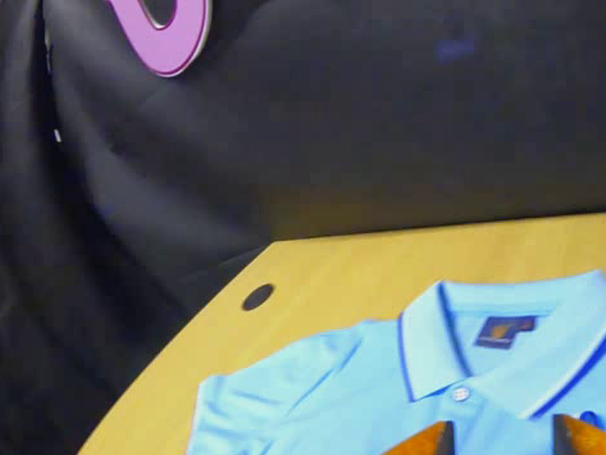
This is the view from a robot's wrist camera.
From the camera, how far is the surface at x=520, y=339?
In camera coordinates, the surface at x=520, y=339 has a depth of 0.225 m.
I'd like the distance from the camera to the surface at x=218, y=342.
Measured from the camera, the surface at x=218, y=342 is 0.470 m away.
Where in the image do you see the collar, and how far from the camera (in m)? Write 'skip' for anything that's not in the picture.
x=514, y=350, 0.219 m
